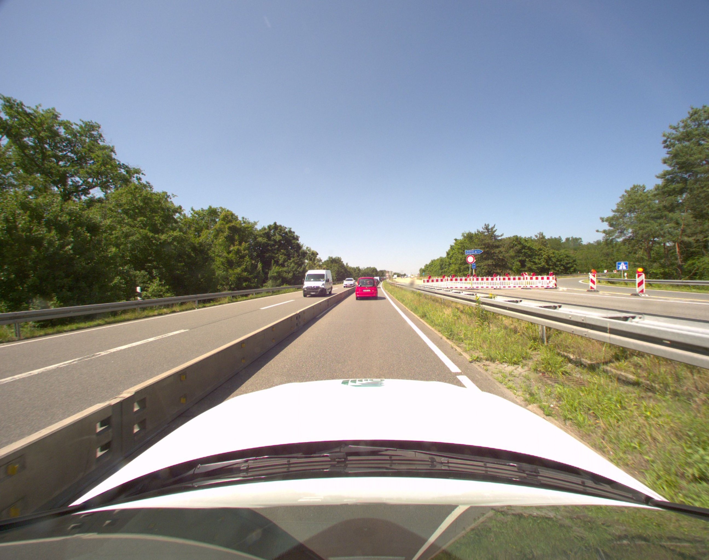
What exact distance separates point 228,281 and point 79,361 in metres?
26.5

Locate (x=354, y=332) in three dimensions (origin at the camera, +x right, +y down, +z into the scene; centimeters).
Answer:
(-13, 153, 757)

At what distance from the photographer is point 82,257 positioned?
13.4 metres

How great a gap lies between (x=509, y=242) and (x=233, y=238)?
5076cm

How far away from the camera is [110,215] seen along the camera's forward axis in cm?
1878

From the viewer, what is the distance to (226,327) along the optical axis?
28.9 feet

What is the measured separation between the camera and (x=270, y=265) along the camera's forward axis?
4919 centimetres

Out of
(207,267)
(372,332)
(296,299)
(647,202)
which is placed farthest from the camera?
(647,202)

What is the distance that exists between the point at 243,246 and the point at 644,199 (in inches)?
2175

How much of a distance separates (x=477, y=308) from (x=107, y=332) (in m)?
11.4

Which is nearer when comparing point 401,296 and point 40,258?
point 40,258

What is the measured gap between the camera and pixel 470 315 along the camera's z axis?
7.48 meters

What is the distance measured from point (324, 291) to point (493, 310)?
19181mm

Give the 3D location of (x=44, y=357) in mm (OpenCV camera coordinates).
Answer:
(-6544, 1628, 5509)

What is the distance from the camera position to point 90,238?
494 inches

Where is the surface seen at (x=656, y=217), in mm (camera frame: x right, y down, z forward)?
(40225, -8117, 35993)

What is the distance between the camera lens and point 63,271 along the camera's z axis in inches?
457

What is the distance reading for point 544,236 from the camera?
251ft

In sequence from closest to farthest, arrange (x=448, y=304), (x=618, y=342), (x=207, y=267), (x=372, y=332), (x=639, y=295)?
(x=618, y=342) < (x=372, y=332) < (x=448, y=304) < (x=639, y=295) < (x=207, y=267)

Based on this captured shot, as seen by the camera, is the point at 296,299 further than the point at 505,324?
Yes

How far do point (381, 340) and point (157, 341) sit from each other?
5.78 metres

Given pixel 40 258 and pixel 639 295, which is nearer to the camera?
pixel 40 258

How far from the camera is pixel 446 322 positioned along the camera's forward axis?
776cm
